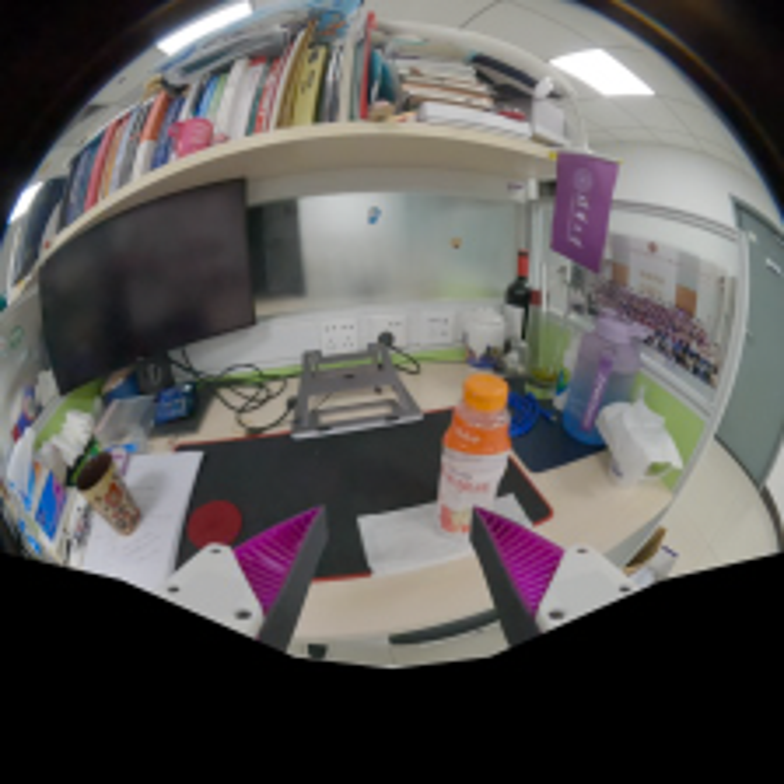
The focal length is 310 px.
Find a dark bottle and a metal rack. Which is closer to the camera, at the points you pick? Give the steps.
Dark bottle: pixel (526, 316), depth ≈ 67.2 cm
Metal rack: pixel (355, 386), depth ≈ 58.4 cm
Depths: 58.4 < 67.2
Answer: metal rack
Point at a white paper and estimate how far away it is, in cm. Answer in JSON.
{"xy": [414, 540], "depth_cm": 32.7}
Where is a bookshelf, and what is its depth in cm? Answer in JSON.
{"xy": [299, 159], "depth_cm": 39.7}
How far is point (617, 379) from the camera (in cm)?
37.1
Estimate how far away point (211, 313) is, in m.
0.53
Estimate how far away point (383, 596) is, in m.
0.27
